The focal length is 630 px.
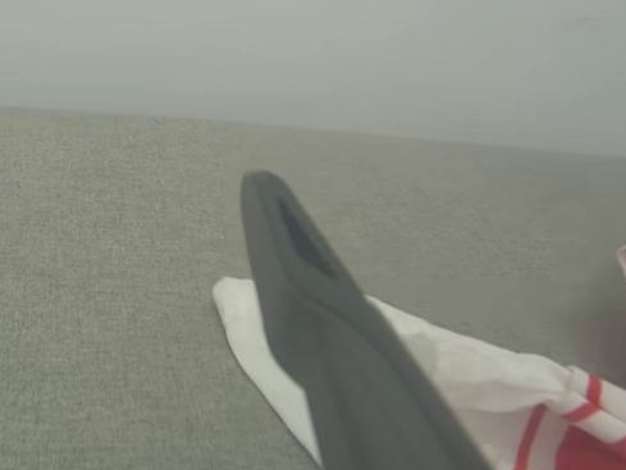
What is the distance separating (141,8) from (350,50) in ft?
0.687

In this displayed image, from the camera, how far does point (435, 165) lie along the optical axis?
464 millimetres

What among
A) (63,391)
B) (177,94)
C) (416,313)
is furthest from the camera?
(177,94)

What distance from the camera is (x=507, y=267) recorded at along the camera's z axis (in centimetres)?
36.8

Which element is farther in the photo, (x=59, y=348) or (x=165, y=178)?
(x=165, y=178)

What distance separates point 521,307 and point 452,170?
0.475 feet

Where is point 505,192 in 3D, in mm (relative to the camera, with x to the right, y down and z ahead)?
(121, -30, 453)

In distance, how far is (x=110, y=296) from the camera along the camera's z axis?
25.8 centimetres

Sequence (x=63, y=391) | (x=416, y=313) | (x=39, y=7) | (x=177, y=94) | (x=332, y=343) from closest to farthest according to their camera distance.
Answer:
(x=332, y=343) → (x=63, y=391) → (x=416, y=313) → (x=39, y=7) → (x=177, y=94)

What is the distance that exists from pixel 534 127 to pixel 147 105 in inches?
16.85

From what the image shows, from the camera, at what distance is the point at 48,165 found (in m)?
0.325

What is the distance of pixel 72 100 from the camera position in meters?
0.546

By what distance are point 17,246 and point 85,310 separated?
0.049m

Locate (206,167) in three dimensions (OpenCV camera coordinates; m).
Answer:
(-0.062, -0.040, 0.369)

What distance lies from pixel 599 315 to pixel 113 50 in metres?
0.412

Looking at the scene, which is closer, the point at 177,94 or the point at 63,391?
the point at 63,391

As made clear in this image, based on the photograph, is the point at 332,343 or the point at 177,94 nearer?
the point at 332,343

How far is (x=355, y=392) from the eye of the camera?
74 mm

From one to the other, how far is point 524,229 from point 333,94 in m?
0.287

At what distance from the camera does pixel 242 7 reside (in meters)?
0.552

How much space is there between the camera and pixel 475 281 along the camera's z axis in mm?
349

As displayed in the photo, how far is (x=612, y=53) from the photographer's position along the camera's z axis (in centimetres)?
72.8

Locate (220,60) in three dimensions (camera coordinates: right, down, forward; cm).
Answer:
(-8.4, -16.4, 57.7)
